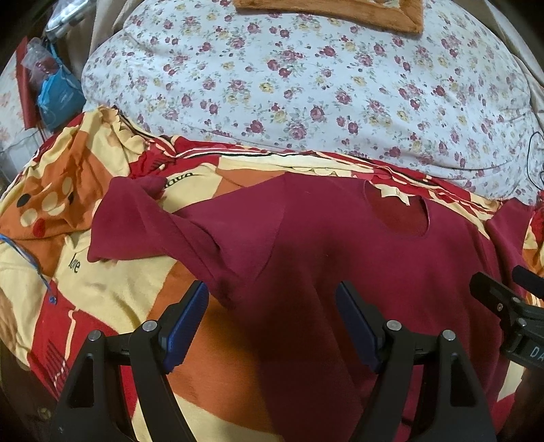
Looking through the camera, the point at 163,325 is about 7.2 centimeters away.
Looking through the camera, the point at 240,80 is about 32.1 centimeters away.
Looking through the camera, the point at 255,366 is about 12.9 centimeters away.
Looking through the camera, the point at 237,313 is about 14.6 centimeters away.
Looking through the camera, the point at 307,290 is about 15.7 centimeters away.
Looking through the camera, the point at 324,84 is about 30.3 centimeters away.
